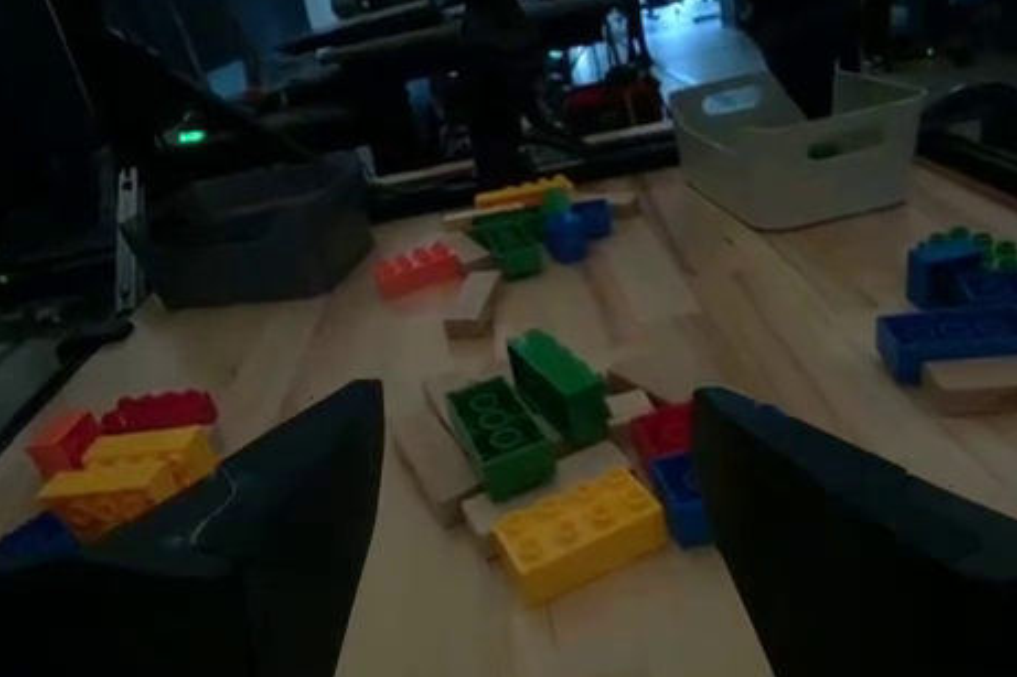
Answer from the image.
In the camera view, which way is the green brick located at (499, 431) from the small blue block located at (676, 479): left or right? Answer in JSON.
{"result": "left"}

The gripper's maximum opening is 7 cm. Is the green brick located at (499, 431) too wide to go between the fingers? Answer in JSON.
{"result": false}

